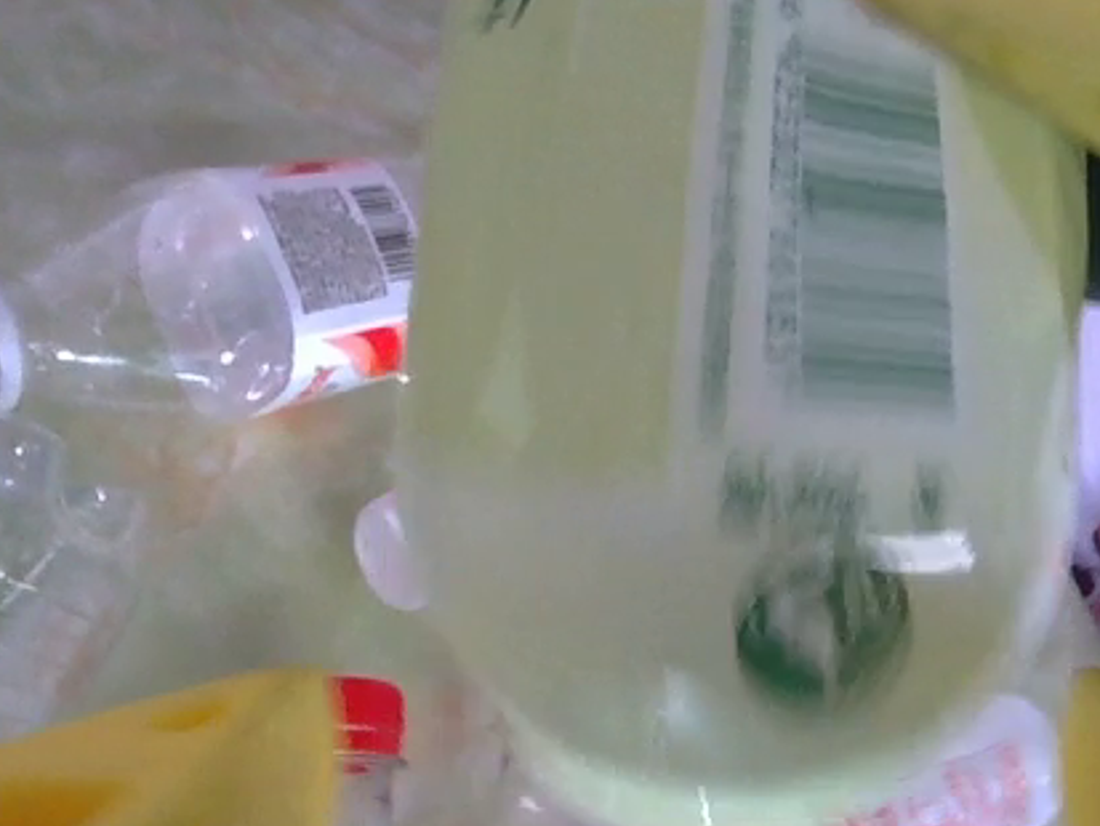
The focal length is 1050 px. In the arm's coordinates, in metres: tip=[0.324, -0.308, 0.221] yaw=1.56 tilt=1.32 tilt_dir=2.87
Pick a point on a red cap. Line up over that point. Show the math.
Red cap: at (374, 707)
Where the gripper would land: (696, 654)
Offset right in the picture: about 0.052 m, ignoring height (the point only appears left of the landing spot because of the viewpoint)
Offset up in the picture: about 0.048 m, ignoring height (the point only appears below the landing spot because of the viewpoint)
Picture right, in the arm's axes = (cos(yaw), sin(yaw)) = (cos(1.56), sin(1.56)) = (0.011, 1.000)
Picture up, in the arm's axes = (-sin(yaw), cos(yaw)) = (-1.000, 0.011)
Move = offset right * picture right + offset up * picture up = 0.052 * (0.011, 1.000) + 0.048 * (-1.000, 0.011) = (-0.047, 0.053) m
Target = tip + move = (0.324, -0.308) + (-0.047, 0.053) = (0.277, -0.255) m
Length of the move = sqrt((-0.047)^2 + 0.053^2) = 0.071 m
Lined up before the move (within 0.02 m)? 0.071 >= 0.02, so no
